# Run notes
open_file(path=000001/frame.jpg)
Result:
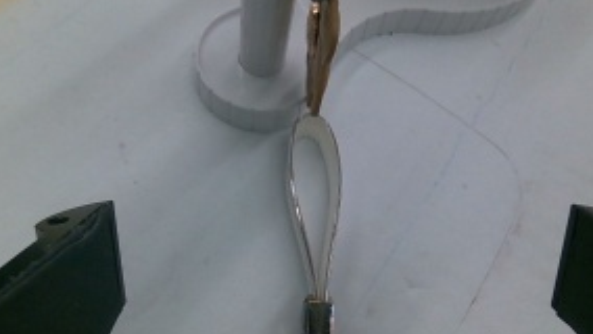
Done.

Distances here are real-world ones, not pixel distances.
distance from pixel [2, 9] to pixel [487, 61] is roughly 9.1 inches
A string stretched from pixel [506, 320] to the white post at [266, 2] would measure 5.9 inches.
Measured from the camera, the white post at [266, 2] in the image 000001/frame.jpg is 6.3 inches away.
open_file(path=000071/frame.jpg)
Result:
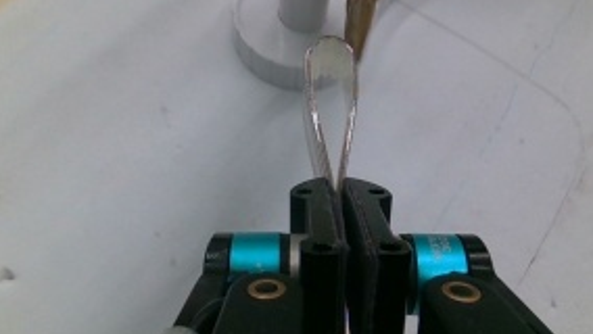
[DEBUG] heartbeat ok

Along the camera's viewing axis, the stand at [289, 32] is 7.3 inches out.
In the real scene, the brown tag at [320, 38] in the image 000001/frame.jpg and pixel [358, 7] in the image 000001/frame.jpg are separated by 2.8 inches, point to point.
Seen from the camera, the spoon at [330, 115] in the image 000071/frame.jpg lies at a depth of 7.3 inches.
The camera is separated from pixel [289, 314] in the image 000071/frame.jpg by 2.6 inches.
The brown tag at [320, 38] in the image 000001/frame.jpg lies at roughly 6.3 inches from the camera.
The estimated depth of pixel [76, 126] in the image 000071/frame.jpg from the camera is 7.1 inches.
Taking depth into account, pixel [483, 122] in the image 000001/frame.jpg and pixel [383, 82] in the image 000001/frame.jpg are 2.0 inches apart.
